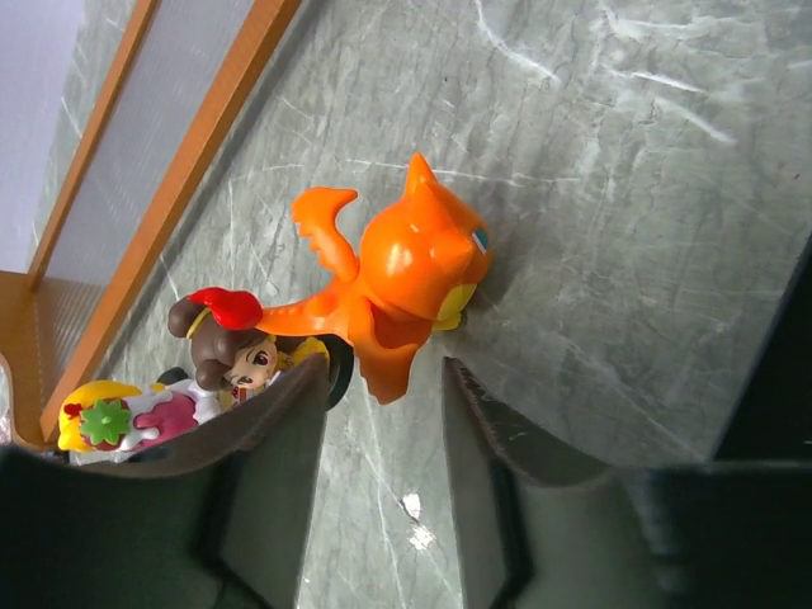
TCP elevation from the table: 0.031 m.
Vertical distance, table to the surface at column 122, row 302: 0.018 m.
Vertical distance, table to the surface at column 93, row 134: 0.015 m.
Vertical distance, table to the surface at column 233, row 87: 0.020 m.
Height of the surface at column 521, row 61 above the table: 0.000 m.
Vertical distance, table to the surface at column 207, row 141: 0.020 m.
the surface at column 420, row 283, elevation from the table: 0.032 m.
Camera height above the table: 0.142 m.
